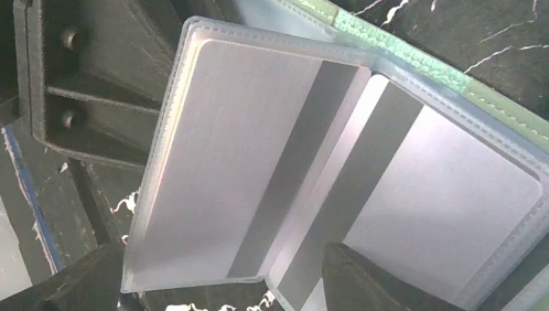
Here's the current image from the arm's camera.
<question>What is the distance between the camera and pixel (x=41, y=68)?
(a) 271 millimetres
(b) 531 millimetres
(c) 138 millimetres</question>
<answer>c</answer>
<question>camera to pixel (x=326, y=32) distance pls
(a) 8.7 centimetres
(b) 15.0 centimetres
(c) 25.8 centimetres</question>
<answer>b</answer>
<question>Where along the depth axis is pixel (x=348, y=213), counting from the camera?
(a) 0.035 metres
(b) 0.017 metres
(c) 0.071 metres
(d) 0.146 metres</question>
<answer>d</answer>
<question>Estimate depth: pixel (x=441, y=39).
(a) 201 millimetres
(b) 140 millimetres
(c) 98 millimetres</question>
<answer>b</answer>
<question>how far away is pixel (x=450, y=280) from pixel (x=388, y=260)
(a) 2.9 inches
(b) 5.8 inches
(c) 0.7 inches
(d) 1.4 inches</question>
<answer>c</answer>
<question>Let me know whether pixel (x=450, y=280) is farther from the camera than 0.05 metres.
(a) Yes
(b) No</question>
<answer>a</answer>
